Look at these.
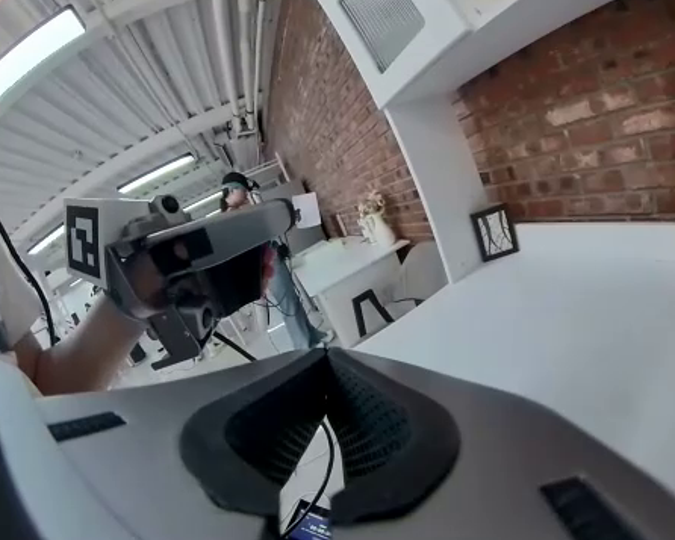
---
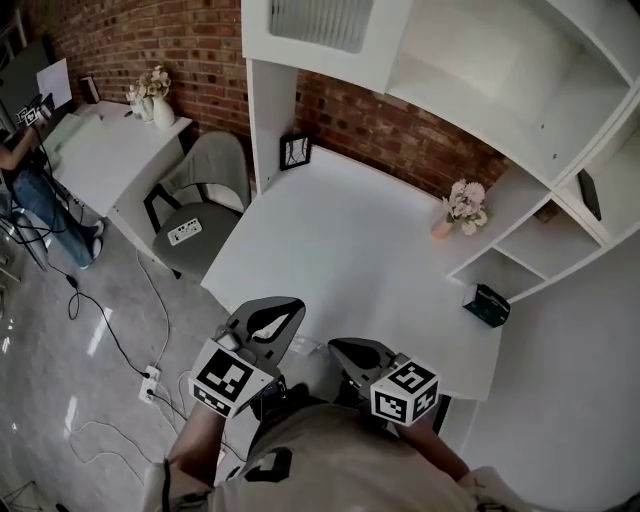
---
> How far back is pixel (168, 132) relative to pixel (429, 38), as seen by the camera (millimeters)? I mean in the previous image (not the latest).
1967
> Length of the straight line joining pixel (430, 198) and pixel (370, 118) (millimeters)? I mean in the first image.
714
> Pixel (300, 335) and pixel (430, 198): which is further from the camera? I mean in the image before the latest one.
pixel (300, 335)
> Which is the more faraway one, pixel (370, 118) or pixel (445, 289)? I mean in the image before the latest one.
pixel (370, 118)
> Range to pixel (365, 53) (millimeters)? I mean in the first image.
391
